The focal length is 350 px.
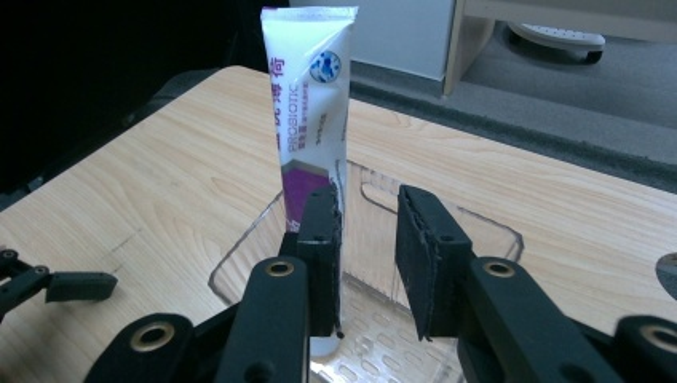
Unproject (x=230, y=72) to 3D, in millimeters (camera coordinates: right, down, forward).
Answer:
(-152, -169, 492)

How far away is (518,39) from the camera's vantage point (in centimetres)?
165.8

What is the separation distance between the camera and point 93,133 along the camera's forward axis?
4.248ft

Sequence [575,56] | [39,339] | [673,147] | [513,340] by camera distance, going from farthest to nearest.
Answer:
[575,56] > [673,147] > [39,339] > [513,340]

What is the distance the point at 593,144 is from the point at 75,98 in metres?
1.77

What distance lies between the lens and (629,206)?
28.7 centimetres

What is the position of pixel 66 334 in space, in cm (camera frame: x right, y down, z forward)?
(-20.1, 10.6, 25.5)

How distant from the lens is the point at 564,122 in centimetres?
123.9

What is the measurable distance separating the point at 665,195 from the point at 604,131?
1.12 meters

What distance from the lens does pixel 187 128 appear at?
1.353 ft

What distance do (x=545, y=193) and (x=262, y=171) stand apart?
0.26 meters

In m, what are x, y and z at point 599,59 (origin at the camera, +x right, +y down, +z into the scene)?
(1.120, -0.563, 1.474)

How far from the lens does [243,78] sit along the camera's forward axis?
47.8 centimetres

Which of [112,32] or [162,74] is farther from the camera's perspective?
[162,74]

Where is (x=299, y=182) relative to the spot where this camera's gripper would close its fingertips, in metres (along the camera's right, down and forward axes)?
(-0.027, -0.011, 0.051)

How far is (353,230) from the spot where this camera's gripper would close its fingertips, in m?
0.11

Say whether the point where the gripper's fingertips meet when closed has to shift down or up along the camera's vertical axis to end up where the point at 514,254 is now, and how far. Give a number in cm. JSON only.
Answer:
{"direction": "down", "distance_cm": 1.9}

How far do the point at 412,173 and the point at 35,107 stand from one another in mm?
1319

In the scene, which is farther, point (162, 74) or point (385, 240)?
point (162, 74)

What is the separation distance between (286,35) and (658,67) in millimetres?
1887

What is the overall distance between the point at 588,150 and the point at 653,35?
351mm

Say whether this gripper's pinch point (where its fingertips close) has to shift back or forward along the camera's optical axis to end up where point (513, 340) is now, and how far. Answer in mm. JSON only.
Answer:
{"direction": "back", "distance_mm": 61}

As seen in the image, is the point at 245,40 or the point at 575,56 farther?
the point at 575,56

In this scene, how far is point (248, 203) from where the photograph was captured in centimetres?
32.4

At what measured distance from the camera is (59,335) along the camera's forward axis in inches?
10.01

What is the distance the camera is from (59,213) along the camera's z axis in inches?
13.33

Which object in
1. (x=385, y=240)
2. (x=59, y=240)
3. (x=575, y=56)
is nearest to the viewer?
(x=385, y=240)
